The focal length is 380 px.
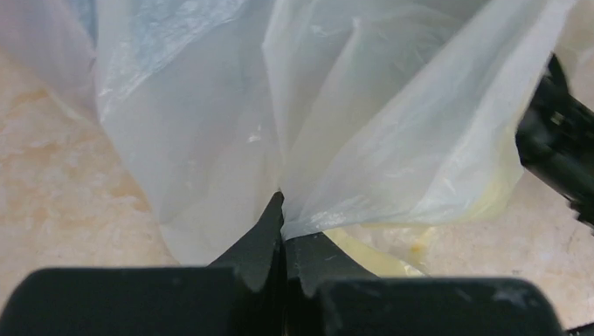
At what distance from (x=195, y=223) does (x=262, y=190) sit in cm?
7.4

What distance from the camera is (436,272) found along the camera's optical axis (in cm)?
39.4

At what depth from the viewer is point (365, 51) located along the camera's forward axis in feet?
0.860

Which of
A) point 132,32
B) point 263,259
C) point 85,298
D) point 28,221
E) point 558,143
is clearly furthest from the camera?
point 28,221

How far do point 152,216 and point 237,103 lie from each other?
0.460 ft

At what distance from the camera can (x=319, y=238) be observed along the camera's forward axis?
0.102 metres

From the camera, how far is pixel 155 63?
0.294m

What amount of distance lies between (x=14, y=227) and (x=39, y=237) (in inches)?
0.99

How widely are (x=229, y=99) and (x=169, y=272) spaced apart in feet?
0.963

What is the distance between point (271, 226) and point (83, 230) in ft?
1.037

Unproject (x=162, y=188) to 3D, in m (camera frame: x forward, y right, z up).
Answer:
(0.334, -0.120, -0.018)

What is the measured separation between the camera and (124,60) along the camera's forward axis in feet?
0.939

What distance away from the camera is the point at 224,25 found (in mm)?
290

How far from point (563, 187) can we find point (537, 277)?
0.589 feet

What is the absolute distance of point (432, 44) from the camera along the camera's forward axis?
25.7cm

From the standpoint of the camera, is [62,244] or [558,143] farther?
[62,244]

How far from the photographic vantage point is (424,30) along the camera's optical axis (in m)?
0.257

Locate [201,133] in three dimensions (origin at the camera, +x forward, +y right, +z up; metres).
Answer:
(0.324, -0.083, 0.030)

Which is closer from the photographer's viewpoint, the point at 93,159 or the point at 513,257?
the point at 93,159

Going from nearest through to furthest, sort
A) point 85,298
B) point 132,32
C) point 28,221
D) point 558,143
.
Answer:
1. point 85,298
2. point 558,143
3. point 132,32
4. point 28,221

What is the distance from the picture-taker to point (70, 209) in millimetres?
351

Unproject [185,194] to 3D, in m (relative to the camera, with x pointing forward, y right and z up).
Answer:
(0.338, -0.100, -0.023)
